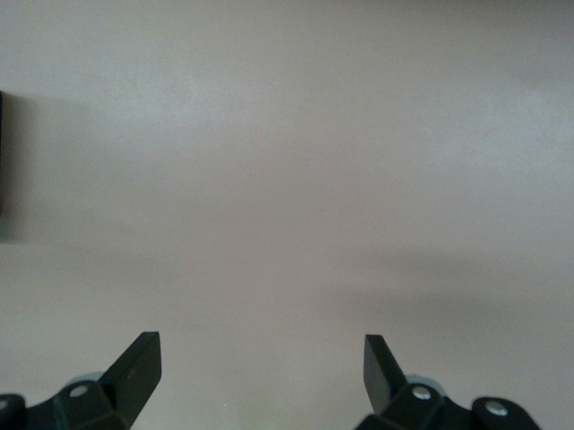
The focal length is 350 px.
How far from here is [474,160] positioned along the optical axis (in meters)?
0.550

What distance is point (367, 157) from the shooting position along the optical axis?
1.822 ft

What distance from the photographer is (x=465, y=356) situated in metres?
0.598

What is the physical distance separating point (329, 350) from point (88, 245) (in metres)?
0.457

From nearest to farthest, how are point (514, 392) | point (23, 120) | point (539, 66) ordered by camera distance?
point (539, 66) → point (23, 120) → point (514, 392)

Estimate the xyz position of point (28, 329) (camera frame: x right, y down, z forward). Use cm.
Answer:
(-47.3, 20.5, 62.3)

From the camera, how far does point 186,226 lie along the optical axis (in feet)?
1.914

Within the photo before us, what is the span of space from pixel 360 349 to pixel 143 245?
41.7 cm

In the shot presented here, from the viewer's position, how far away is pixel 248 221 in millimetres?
578

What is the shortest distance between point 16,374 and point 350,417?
2.031 ft

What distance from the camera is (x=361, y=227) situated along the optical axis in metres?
0.572

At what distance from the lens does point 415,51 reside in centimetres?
52.8

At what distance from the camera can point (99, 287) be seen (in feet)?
1.987

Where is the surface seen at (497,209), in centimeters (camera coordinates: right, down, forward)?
(33.8, -1.2, 56.0)

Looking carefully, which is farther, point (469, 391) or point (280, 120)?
point (469, 391)

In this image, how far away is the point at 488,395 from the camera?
60.5cm

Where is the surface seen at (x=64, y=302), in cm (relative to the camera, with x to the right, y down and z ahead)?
(-40.1, 15.3, 61.3)

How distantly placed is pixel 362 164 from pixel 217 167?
0.235 m

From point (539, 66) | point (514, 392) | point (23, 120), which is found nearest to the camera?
point (539, 66)

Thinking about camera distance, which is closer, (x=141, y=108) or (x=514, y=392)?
(x=141, y=108)

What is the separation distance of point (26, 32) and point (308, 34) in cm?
44.7

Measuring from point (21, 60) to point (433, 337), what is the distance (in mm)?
820
